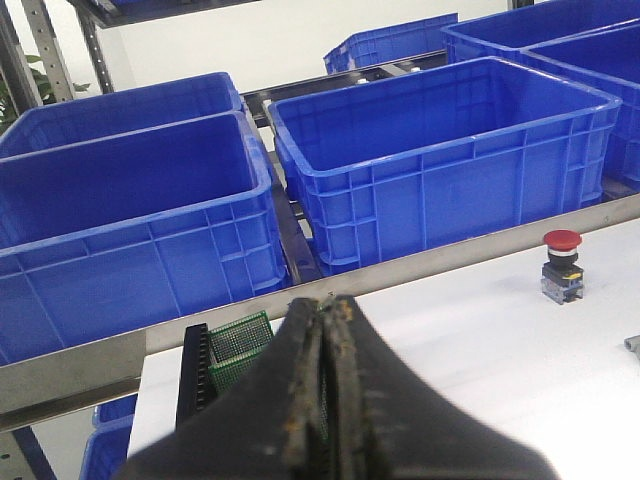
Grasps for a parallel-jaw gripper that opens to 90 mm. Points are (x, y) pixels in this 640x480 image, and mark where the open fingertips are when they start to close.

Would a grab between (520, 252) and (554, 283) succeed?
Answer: No

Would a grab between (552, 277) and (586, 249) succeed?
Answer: Yes

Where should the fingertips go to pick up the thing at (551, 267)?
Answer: [[533, 260], [591, 263]]

